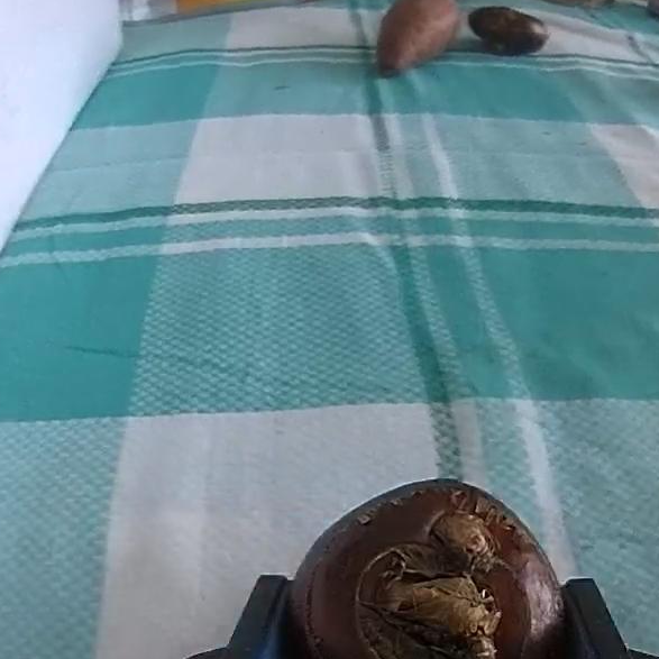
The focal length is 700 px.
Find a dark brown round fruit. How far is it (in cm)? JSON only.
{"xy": [428, 603], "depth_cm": 9.8}
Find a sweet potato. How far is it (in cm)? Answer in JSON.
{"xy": [421, 20], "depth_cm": 31.3}
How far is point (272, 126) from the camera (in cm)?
27.3
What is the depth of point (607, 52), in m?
0.38
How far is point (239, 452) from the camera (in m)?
0.16
